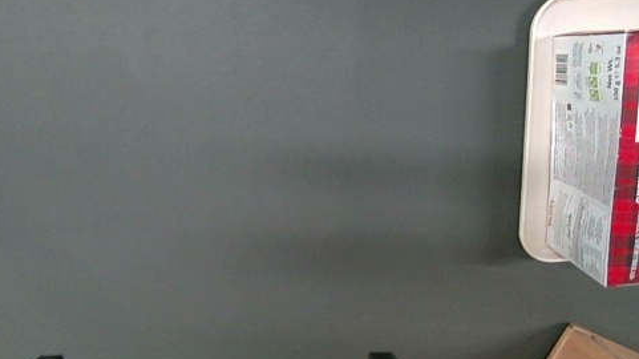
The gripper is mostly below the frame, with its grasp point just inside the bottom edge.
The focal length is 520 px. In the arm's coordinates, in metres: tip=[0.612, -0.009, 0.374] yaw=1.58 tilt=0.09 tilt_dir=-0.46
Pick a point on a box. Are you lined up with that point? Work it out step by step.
Box: pixel (609, 79)
Going straight down, the gripper lands at: (251, 153)
Offset right in the picture: about 0.292 m
Offset up in the picture: about 0.073 m
Picture right, in the arm's axes = (cos(yaw), sin(yaw)) = (cos(1.58), sin(1.58)) = (-0.009, 1.000)
Picture up, in the arm's axes = (-sin(yaw), cos(yaw)) = (-1.000, -0.009)
Move = offset right * picture right + offset up * picture up = 0.292 * (-0.009, 1.000) + 0.073 * (-1.000, -0.009) = (-0.076, 0.291) m
Goal = tip + move = (0.612, -0.009) + (-0.076, 0.291) = (0.536, 0.282) m
Length of the move = sqrt((-0.076)^2 + 0.291^2) = 0.301 m
Lined up (within 0.02 m)? 0.301 >= 0.02, so no
